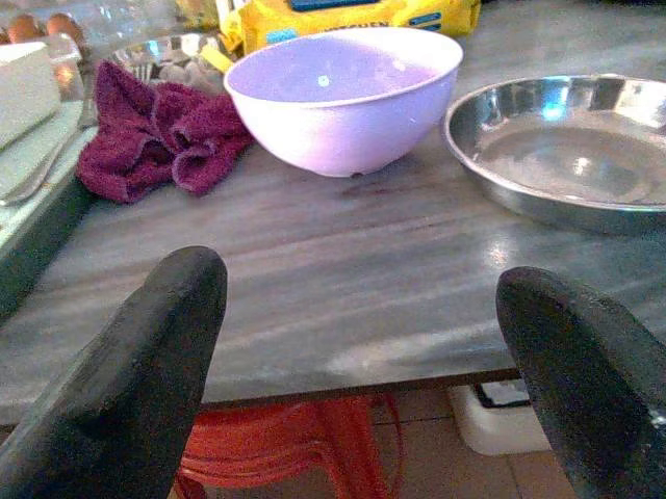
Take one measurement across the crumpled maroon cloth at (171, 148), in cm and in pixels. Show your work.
True size ≈ 9.8 cm
Opposite edges: (98, 127), (234, 166)
Size in the image = √((234 - 98)² + (166 - 127)²) = 141 px
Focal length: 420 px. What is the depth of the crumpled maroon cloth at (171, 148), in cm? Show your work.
Distance from the camera = focal length × true size / size in the image = 420 × 9.8 / 141 = 29.2 cm
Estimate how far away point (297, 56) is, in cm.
28.1
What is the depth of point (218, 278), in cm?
9.3
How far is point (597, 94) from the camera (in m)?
0.255
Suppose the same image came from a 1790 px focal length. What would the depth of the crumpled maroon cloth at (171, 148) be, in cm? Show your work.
Distance from the camera = focal length × true size / size in the image = 1790 × 9.8 / 141 = 124.4 cm
